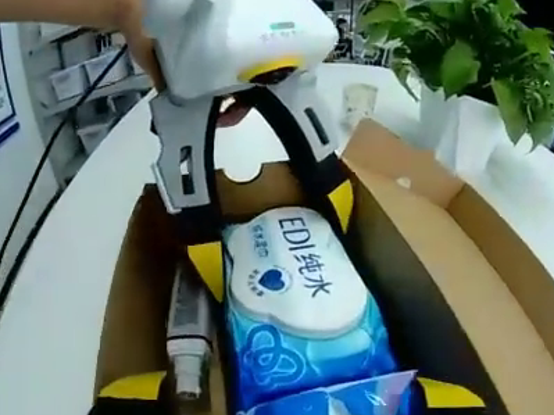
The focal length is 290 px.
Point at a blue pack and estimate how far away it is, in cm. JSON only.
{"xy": [303, 321], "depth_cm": 14.2}
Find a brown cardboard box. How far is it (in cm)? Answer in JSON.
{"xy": [476, 314], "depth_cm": 12.8}
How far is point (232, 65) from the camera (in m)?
0.092
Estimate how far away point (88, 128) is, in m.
1.775
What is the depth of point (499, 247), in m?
0.222
